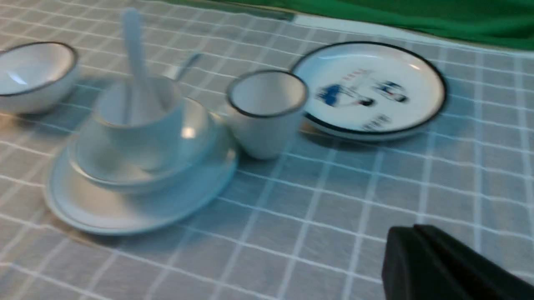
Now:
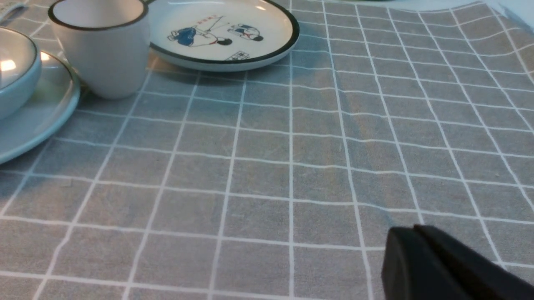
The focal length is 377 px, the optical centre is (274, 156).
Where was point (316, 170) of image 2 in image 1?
hidden
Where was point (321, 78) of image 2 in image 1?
[463, 150]
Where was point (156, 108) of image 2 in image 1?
[296, 172]
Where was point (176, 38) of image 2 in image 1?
[321, 96]
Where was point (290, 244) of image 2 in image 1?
out of view
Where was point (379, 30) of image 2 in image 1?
out of view
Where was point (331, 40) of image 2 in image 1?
[482, 103]
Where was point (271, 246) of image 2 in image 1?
out of view
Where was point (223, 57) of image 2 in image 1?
[364, 121]
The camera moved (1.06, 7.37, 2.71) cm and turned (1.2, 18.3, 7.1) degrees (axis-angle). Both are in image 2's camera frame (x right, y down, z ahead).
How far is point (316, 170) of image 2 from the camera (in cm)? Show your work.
Match in image 1: hidden, so can't triangulate
Depth ≈ 31.3 cm
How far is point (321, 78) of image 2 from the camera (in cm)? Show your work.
Match in image 1: (463, 150)
Lens distortion: small
Corrected for the turn = (463, 150) rotated by (-1.2, -18.3, -7.1) degrees = (328, 144)
Shift in y = 144 - 78 = 66 px
Pixels from centre = 144 - 156 = -12 px
Depth = (focal length × move down - pixels from centre × move ahead) / shift = (377 × 7.37 - (-12) × 2.71) / 66 = (2778.49 - (-32.52)) / 66 = 2811.01 / 66 = 42.6 cm
